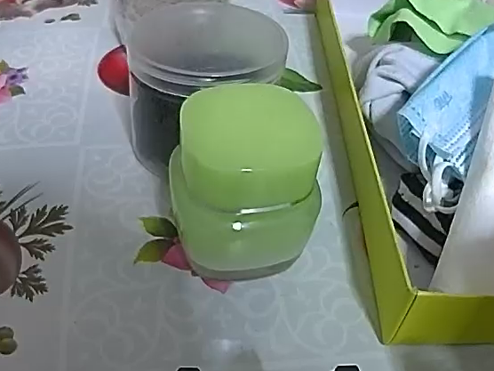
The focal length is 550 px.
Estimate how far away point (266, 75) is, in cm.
21.5
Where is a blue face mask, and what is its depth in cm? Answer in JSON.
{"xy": [439, 122], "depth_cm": 20.7}
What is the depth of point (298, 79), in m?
0.314
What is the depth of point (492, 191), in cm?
19.1
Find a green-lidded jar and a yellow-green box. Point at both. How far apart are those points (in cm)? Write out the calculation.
Green-lidded jar: at (246, 198), depth ≈ 17.7 cm
Yellow-green box: at (414, 315), depth ≈ 18.6 cm
Difference across the image ≈ 7.1 cm
Depth difference = 18.6 − 17.7 = 0.9 cm
Total distance = √(difference across the image² + depth difference²) = √(7.1² + 0.9²) = 7.2 cm
